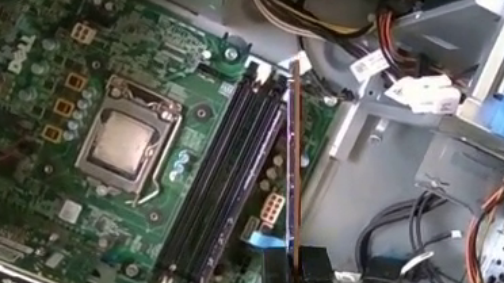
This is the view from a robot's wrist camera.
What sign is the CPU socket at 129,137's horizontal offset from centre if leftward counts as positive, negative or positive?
positive

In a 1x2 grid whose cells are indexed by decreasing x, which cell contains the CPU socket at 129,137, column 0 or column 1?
column 1

